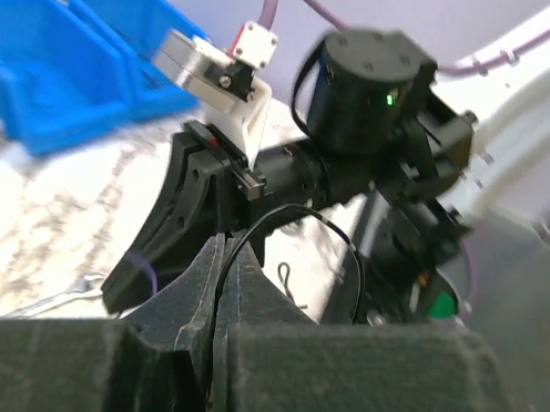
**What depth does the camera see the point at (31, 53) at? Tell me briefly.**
The distance between the lens and the point at (31, 53) is 25.8 in.

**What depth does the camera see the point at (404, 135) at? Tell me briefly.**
The distance between the lens and the point at (404, 135) is 11.9 in.

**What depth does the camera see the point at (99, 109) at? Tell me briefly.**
The distance between the lens and the point at (99, 109) is 22.0 in.

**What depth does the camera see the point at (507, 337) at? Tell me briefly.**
The distance between the lens and the point at (507, 337) is 23.1 in.

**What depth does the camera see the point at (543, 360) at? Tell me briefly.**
The distance between the lens and the point at (543, 360) is 22.8 in.

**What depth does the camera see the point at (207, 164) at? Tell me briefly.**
The distance between the lens and the point at (207, 164) is 9.6 in.

